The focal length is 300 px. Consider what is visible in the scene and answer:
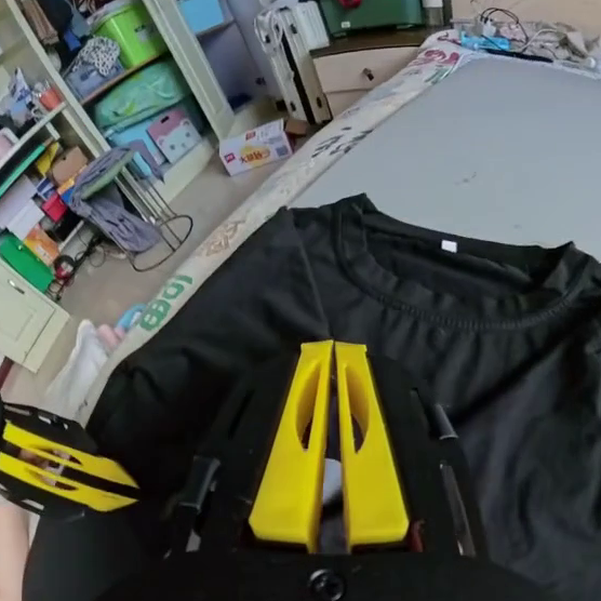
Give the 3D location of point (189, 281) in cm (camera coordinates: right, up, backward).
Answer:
(-15.6, 3.0, -42.1)

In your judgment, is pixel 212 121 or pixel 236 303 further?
pixel 212 121

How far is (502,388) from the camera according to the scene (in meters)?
0.175

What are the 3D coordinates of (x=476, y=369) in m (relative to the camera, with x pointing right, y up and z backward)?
(0.126, -0.046, -0.192)

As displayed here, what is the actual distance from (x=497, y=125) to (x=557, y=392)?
18.51 inches

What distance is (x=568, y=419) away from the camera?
14.0 centimetres

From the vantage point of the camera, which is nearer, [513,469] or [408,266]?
[513,469]

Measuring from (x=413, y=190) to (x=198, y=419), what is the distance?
35.0 centimetres

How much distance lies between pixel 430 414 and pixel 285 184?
1.613 ft

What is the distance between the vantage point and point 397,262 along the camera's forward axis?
0.919 feet

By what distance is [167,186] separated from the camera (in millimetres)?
2007

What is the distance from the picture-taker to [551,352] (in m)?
0.171

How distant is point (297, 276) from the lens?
1.020 ft

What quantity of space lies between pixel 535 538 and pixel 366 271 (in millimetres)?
252

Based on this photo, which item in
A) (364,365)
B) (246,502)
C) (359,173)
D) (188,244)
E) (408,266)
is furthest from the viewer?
(188,244)

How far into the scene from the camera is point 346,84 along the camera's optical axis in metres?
1.384

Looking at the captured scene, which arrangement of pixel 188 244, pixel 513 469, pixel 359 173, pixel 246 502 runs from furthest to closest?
pixel 188 244, pixel 359 173, pixel 513 469, pixel 246 502

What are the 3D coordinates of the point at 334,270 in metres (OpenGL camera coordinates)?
(0.033, 0.030, -0.300)

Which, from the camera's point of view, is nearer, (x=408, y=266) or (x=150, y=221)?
(x=408, y=266)

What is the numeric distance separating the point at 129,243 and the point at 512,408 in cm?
192.5

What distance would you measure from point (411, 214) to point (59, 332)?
221.6 cm

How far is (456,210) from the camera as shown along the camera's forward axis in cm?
30.9

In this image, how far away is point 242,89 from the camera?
7.784ft
